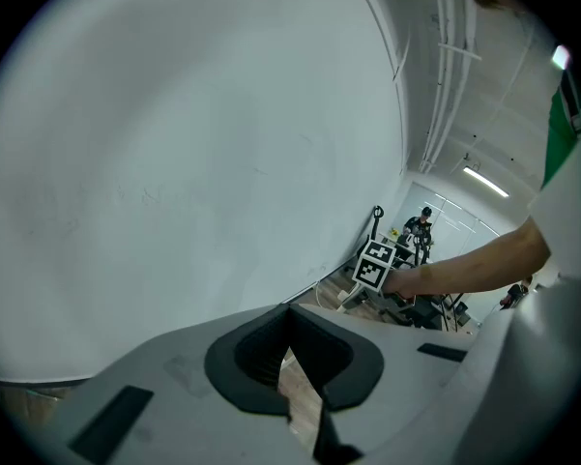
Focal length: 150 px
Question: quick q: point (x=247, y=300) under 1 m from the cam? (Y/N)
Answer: Y

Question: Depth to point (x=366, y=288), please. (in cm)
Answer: 29.9

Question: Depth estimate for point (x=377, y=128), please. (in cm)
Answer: 82.3

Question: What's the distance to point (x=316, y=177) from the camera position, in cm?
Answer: 62.6

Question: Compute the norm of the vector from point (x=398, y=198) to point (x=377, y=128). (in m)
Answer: 3.637

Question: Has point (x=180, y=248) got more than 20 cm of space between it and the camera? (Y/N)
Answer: Y

